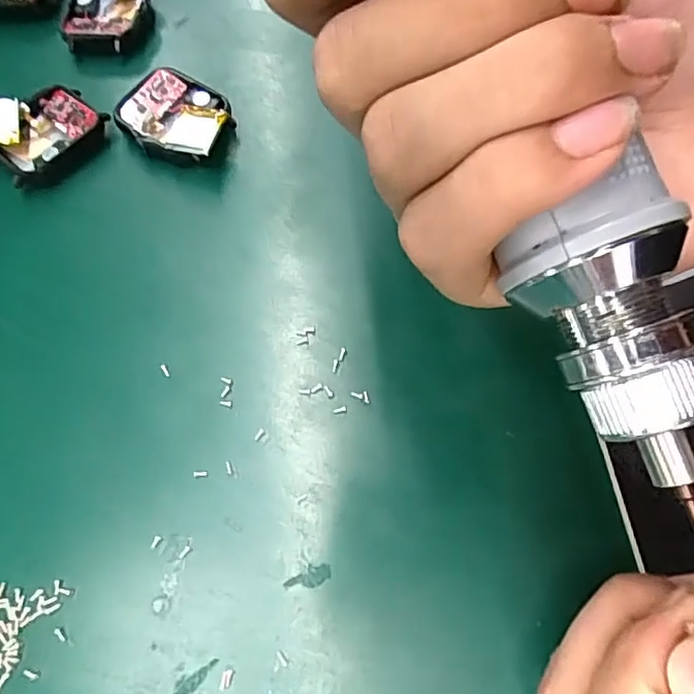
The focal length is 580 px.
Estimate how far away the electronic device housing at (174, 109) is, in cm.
24.7
